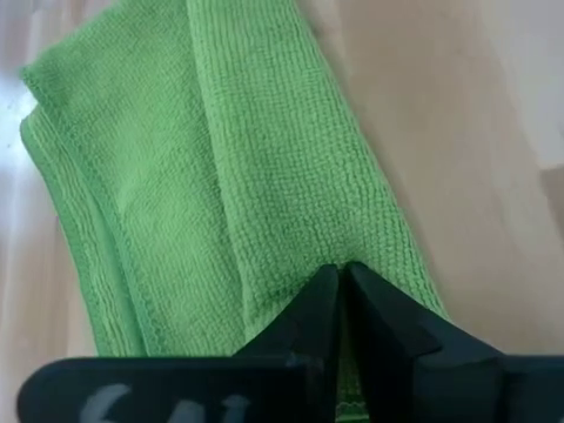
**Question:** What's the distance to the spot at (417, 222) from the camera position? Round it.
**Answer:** Around 10 centimeters

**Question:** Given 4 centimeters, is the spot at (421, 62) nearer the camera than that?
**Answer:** No

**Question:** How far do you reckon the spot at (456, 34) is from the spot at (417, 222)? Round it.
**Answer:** Around 5 centimeters

